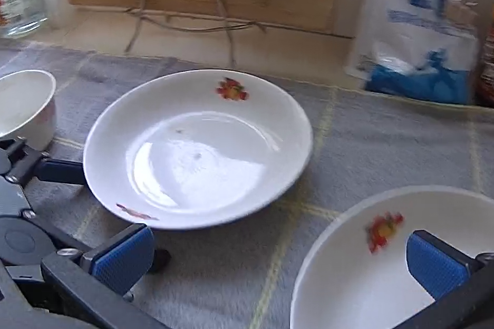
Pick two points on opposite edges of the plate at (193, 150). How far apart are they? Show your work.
Actual size ≈ 17.9 cm
Opposite edges: (83, 167), (311, 131)
Size in pixels = √((311 − 83)² + (167 − 131)²) = 231 px
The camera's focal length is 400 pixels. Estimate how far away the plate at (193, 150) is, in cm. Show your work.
Distance from the camera = focal length × actual size ÷ size in pixels = 400 × 17.9 ÷ 231 = 31.0 cm
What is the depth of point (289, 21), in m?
0.417
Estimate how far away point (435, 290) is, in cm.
10.5
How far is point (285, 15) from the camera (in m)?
0.415
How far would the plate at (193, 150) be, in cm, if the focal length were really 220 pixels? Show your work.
Distance from the camera = focal length × actual size ÷ size in pixels = 220 × 17.9 ÷ 231 = 17.0 cm
